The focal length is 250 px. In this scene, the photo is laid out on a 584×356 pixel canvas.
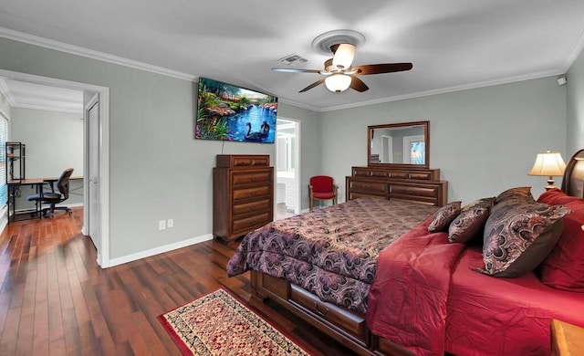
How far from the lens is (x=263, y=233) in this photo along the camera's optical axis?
2189 millimetres

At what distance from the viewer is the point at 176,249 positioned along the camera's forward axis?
358 centimetres

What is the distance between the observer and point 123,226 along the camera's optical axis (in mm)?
3141

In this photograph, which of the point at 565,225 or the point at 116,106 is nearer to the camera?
the point at 565,225

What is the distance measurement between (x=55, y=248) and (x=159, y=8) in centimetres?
357

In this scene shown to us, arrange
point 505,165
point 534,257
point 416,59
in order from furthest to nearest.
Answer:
point 505,165, point 416,59, point 534,257

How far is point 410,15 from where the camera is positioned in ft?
6.82

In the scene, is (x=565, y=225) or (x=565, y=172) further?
(x=565, y=172)

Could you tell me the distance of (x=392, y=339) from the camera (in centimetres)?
139

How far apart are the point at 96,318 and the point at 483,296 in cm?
271

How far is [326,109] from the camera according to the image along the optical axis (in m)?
5.87

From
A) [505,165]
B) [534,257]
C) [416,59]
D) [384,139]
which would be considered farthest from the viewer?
[384,139]

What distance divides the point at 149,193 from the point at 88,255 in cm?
115

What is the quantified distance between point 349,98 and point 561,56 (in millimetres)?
2833

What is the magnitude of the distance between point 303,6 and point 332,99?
3.12 metres

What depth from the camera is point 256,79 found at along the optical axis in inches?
151

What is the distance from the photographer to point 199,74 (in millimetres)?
3572

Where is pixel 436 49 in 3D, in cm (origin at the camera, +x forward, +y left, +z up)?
(276, -157, 139)

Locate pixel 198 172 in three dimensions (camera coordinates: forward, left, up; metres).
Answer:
(3.85, 1.42, 0.09)

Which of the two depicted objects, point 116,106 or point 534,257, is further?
point 116,106

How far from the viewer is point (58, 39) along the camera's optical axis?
2.54 meters

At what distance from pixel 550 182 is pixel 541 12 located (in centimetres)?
168

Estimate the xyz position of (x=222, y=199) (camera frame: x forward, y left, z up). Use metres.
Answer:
(3.84, 1.06, -0.32)
